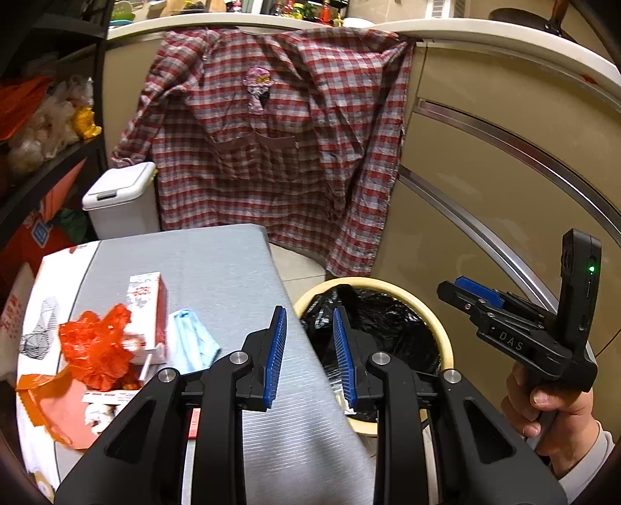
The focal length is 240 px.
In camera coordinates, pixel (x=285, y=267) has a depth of 85.3 cm.
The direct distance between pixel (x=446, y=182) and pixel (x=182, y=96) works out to 72.6 cm.
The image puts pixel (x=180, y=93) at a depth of 50.3 cm.
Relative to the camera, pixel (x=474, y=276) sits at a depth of 36.9 cm.
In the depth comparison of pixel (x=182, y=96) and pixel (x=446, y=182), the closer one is pixel (x=446, y=182).
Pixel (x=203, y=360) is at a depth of 23.0 cm.
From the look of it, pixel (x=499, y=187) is 29.8 cm from the camera.
